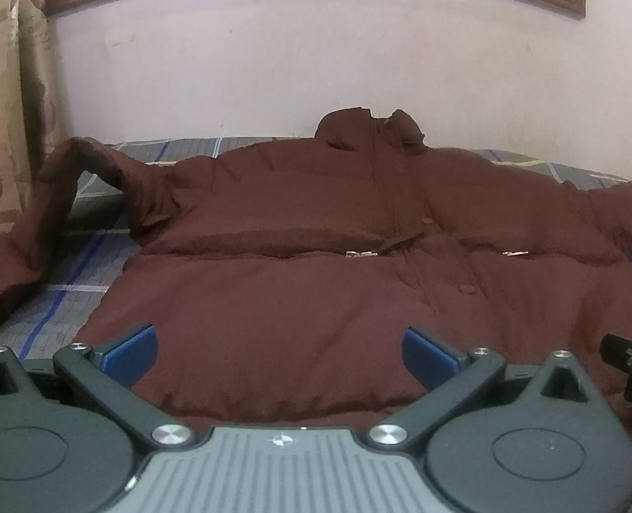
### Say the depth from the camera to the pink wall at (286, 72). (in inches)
24.9 inches

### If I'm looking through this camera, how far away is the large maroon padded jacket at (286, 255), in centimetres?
33.0 centimetres

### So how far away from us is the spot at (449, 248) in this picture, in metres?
0.332 metres

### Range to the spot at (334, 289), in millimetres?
281 millimetres

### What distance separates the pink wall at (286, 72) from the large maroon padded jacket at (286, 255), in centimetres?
45.9 centimetres

